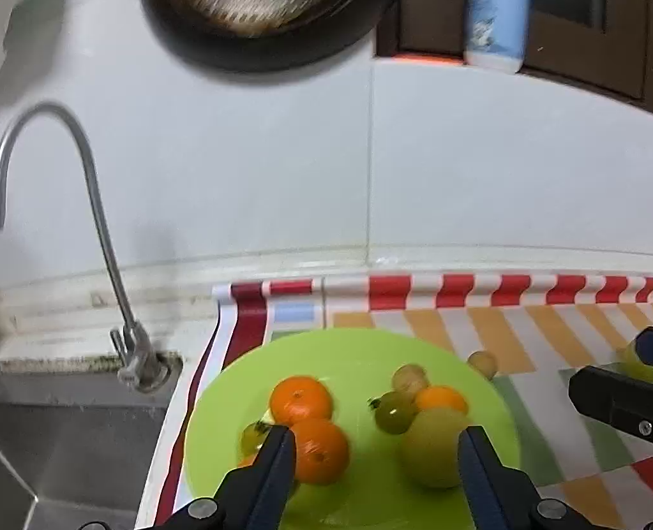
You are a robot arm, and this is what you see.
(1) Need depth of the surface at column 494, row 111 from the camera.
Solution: 33.5 centimetres.
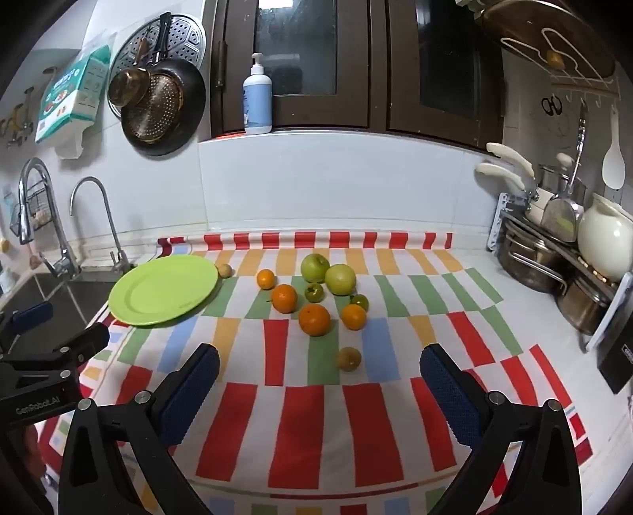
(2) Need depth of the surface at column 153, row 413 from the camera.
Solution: 5.4 centimetres.
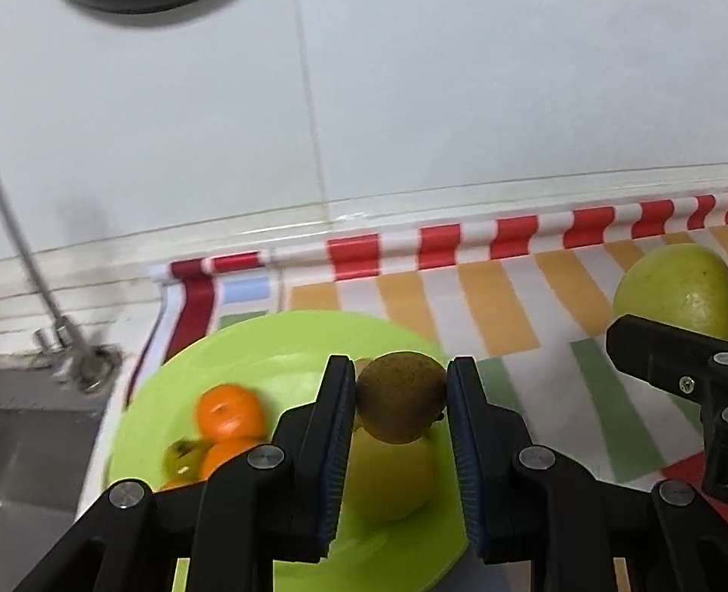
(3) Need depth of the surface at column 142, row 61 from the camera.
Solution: 28.8 centimetres.
